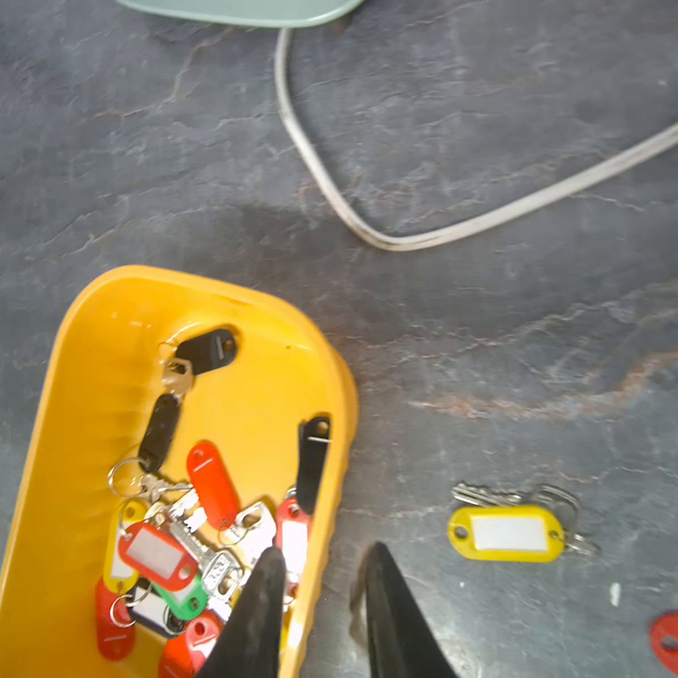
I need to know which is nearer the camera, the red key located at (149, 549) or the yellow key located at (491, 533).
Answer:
The yellow key.
